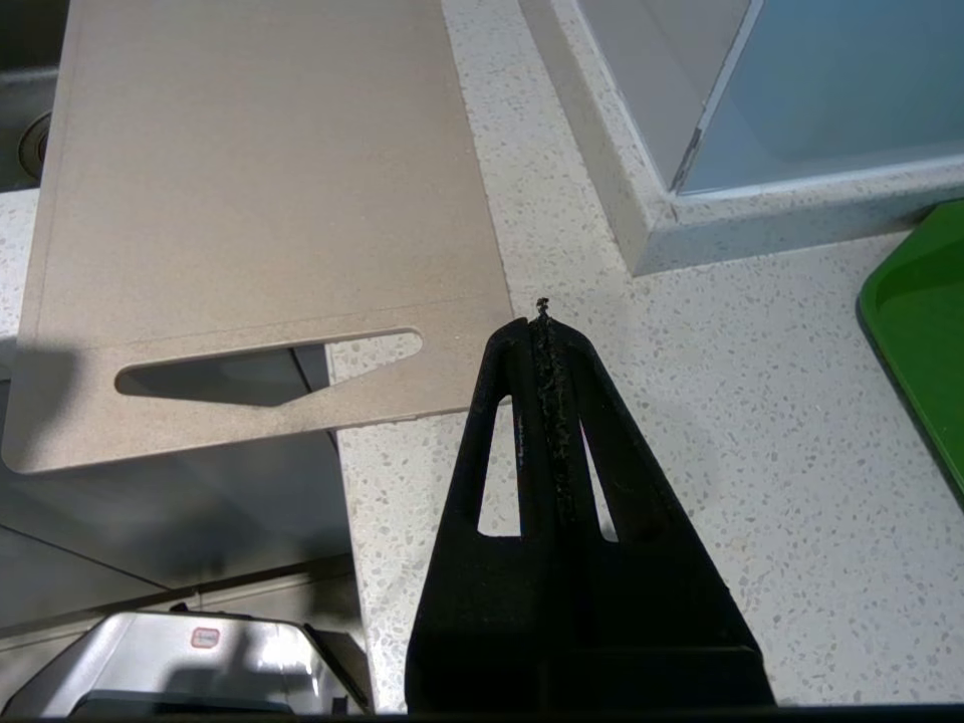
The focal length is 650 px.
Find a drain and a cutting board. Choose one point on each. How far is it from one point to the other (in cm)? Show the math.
Drain: pixel (28, 147), depth ≈ 64.9 cm
Cutting board: pixel (265, 219), depth ≈ 36.5 cm
Difference in the image plane ≈ 36.1 cm
Depth difference = 64.9 - 36.5 = 28.4 cm
Distance = sqrt(difference in the image plane^2 + depth difference^2) = sqrt(36.1^2 + 28.4^2) = 45.9 cm
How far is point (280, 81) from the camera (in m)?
0.412
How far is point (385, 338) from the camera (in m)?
0.339
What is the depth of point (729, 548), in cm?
29.4
